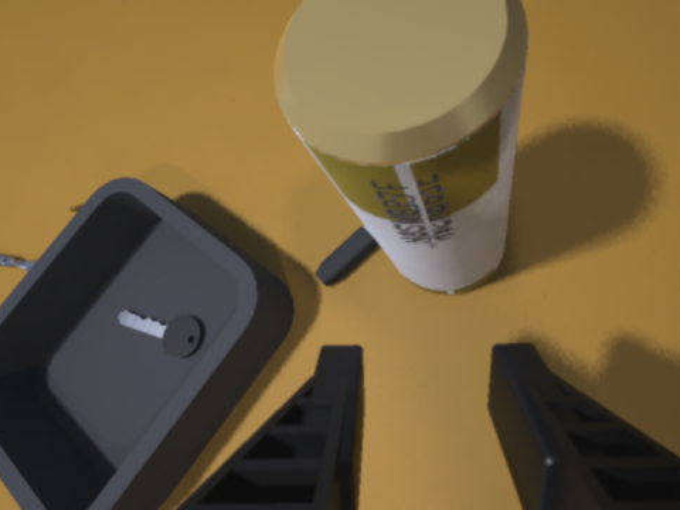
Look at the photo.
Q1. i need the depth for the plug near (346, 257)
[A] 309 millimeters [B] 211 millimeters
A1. B

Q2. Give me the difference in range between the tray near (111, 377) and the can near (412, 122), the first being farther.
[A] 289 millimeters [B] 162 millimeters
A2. B

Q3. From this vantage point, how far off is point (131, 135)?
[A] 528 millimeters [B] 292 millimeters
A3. B

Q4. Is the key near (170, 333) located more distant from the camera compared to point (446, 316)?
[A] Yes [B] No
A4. A

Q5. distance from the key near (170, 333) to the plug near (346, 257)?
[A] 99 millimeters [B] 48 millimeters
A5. A

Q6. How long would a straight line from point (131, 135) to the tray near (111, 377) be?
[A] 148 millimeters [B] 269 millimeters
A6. A

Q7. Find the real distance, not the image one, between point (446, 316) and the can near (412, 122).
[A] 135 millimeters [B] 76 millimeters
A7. A

